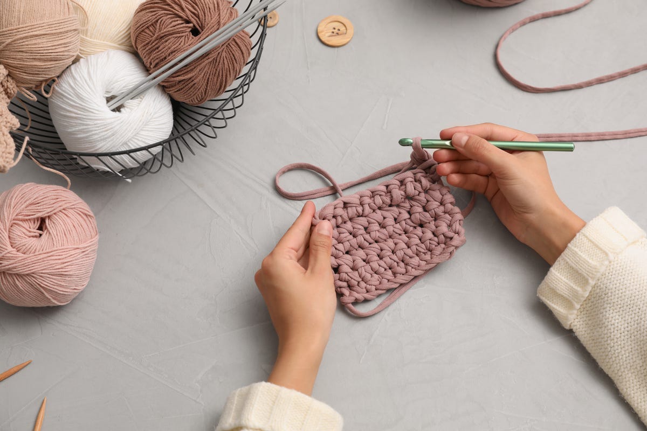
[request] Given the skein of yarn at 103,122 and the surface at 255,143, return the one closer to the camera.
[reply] The skein of yarn at 103,122.
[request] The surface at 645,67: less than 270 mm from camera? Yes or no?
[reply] No.
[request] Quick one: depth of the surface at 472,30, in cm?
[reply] About 70.0 cm.
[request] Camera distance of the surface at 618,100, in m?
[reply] About 0.673 m.
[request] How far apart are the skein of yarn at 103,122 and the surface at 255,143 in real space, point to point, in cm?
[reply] About 15.4 cm.
